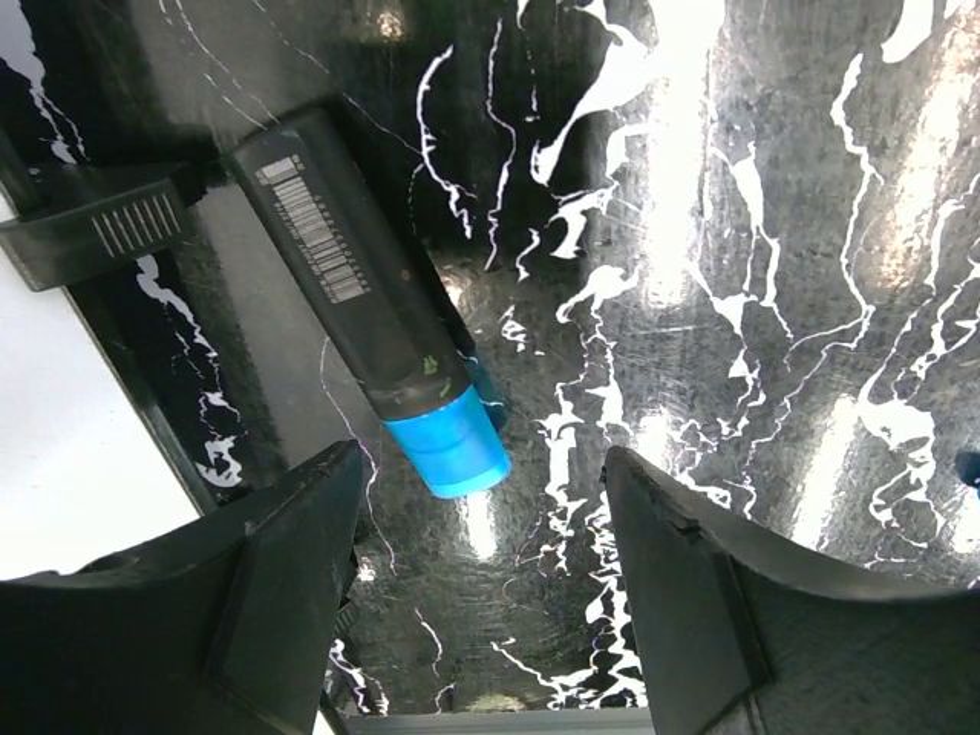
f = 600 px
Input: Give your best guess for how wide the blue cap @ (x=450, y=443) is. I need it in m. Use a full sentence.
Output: From the image, the width of the blue cap @ (x=450, y=443) is estimated at 0.024 m.
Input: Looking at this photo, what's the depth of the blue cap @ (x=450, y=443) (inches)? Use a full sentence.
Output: The blue cap @ (x=450, y=443) sits 6.3 in from the camera.
